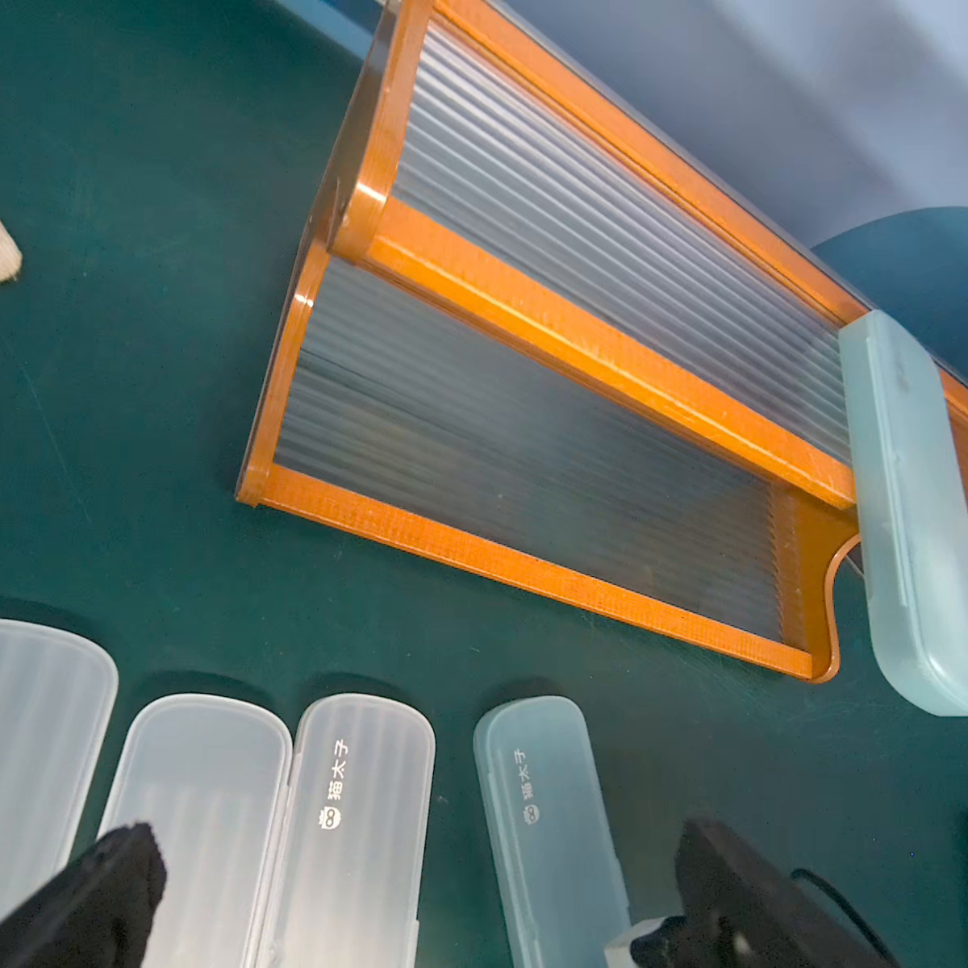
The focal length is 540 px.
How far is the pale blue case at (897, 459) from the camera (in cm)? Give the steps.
True size ≈ 20.3 cm
Edge pixels: (870, 312), (946, 716)
Apparent size = √((946 − 870)² + (716 − 312)²) = 411 px
Distance = focal length × true size ÷ apparent size = 540 × 20.3 ÷ 411 = 26.7 cm
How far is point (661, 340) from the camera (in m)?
0.248
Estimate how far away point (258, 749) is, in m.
0.254
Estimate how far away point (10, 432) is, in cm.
25.2
